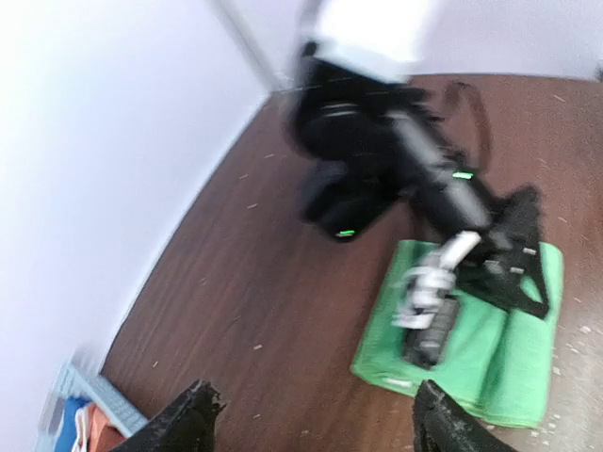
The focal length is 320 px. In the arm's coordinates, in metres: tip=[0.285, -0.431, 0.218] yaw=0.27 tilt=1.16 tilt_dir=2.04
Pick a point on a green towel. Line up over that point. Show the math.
Green towel: pixel (495, 369)
Where the gripper would land: (404, 430)
Gap right in the image ≈ 0.083 m
Gap up in the image ≈ 0.032 m
Image right, in the arm's axes = (cos(yaw), sin(yaw)) = (cos(0.27), sin(0.27)) = (0.964, 0.267)
Image up, in the arm's axes = (-sin(yaw), cos(yaw)) = (-0.267, 0.964)
Move = gap right · image right + gap up · image up = 0.083 · (0.964, 0.267) + 0.032 · (-0.267, 0.964) = (0.071, 0.053) m
Target = tip + move = (0.285, -0.431) + (0.071, 0.053) = (0.356, -0.378) m
Length of the move = √(0.071² + 0.053²) = 0.089 m
Lined up to begin with (within 0.02 m)? 0.089 ≥ 0.02, so no
